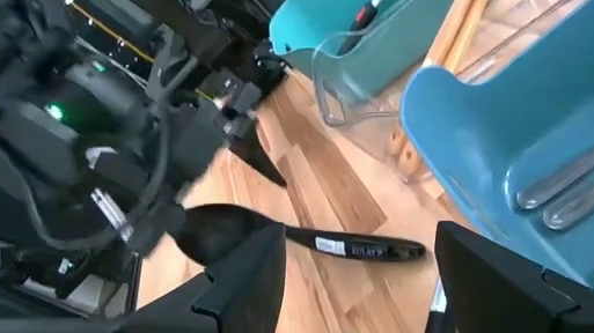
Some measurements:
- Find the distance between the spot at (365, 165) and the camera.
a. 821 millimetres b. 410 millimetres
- b
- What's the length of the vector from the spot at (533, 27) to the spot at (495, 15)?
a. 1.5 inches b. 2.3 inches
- b
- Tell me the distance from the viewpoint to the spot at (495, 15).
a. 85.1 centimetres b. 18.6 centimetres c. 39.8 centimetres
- c
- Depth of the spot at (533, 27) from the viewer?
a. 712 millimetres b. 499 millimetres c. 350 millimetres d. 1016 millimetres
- c
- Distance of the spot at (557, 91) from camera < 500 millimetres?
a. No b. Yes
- b
